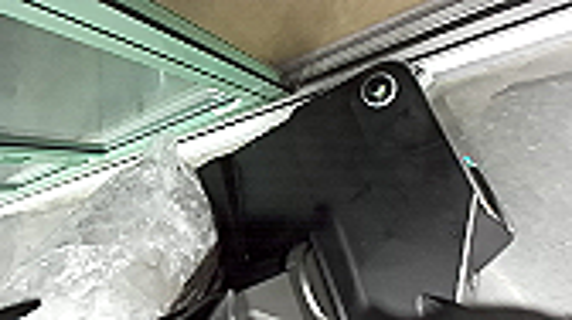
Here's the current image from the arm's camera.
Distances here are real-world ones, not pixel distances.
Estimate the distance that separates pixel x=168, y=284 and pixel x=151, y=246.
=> ~5.8 cm
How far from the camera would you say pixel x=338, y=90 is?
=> ~52.5 cm
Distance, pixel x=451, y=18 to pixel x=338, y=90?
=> ~37.3 cm
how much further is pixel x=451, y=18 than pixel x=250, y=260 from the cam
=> ~11.4 cm
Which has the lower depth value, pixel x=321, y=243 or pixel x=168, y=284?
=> Pixel x=168, y=284
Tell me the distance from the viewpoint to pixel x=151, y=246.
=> ~40.7 cm
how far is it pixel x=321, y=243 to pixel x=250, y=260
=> ~15.7 cm
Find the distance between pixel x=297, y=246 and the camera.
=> ~46.6 cm
